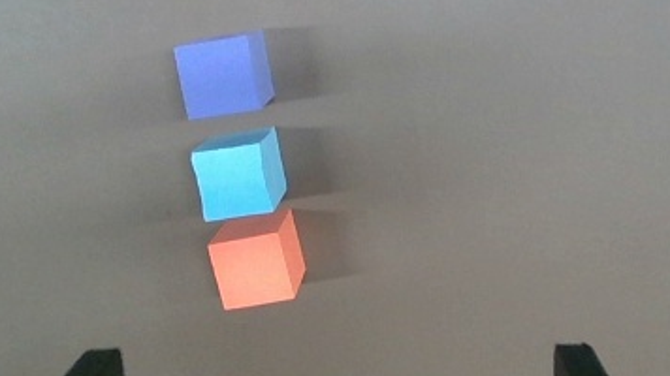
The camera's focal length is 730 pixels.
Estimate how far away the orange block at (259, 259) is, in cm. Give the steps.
Physical size ~ 7.3 cm
Edges: (215, 271), (299, 250)
Apparent size = sqrt((299 - 215)**2 + (271 - 250)**2) = 87 px
Depth = focal length * physical size / apparent size = 730 * 7.3 / 87 = 61.3 cm
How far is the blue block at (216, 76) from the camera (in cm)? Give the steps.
Physical size ~ 7.0 cm
Edges: (181, 83), (268, 68)
Apparent size = sqrt((268 - 181)**2 + (83 - 68)**2) = 88 px
Depth = focal length * physical size / apparent size = 730 * 7.0 / 88 = 58.1 cm
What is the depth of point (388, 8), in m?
0.620
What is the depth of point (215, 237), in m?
0.623
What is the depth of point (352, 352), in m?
0.686
